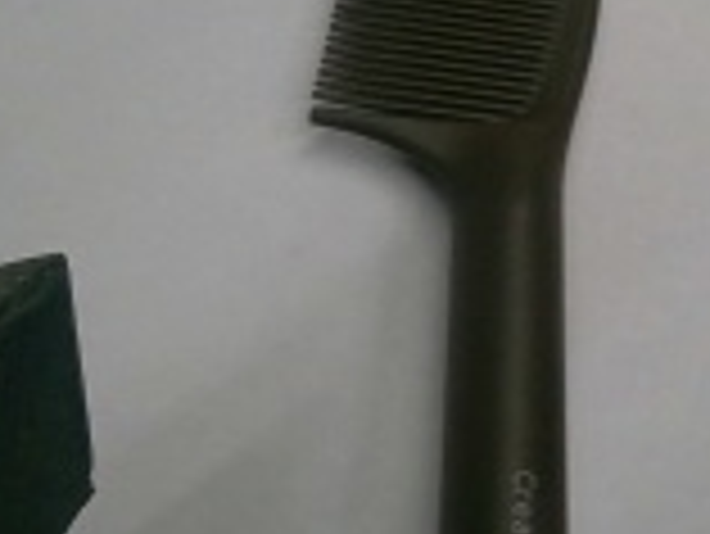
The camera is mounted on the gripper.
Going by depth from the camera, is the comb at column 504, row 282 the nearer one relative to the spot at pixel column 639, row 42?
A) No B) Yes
B
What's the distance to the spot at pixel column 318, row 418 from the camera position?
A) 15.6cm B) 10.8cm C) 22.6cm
A
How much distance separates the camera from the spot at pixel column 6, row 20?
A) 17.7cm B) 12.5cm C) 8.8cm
A
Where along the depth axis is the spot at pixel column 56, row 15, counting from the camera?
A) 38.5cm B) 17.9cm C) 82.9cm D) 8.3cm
B
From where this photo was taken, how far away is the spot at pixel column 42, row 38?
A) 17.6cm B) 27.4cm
A
